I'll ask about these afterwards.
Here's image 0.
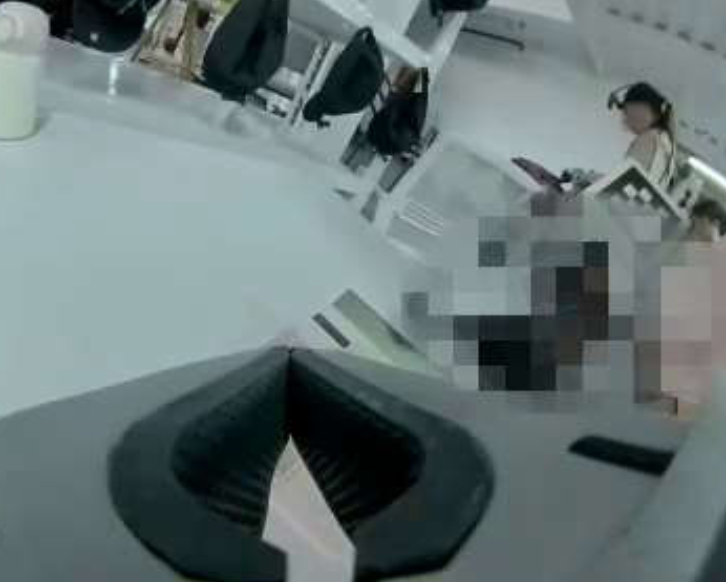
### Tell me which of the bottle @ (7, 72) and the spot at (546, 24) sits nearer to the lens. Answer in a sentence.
The closer one is the bottle @ (7, 72).

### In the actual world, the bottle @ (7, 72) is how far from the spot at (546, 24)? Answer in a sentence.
It comes to 446.0 cm.

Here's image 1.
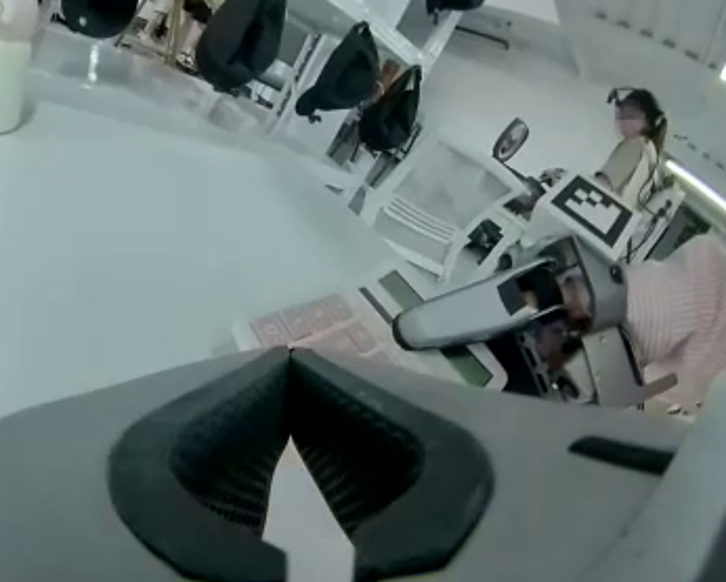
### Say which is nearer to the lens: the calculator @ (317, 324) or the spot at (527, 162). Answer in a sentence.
That would be the calculator @ (317, 324).

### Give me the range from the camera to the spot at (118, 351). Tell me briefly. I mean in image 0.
14.7 cm.

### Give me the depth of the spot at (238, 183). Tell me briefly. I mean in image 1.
Maybe 37.8 cm.

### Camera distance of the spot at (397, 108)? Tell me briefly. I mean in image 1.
Depth: 81.2 cm.

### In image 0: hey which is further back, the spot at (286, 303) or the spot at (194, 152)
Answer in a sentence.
I think the spot at (194, 152).

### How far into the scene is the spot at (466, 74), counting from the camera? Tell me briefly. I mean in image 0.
Approximately 368.9 cm.

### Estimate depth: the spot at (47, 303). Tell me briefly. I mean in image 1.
12.5 cm or so.

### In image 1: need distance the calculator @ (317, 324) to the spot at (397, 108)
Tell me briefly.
approx 83.2 cm

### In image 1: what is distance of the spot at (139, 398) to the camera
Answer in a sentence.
That's 7.1 cm.

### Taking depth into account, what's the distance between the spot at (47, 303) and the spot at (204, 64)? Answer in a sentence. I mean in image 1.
It's about 51.9 cm.

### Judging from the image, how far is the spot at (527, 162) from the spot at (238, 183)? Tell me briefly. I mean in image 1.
~410.7 cm

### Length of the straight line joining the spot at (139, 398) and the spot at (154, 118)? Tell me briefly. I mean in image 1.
About 56.9 cm.

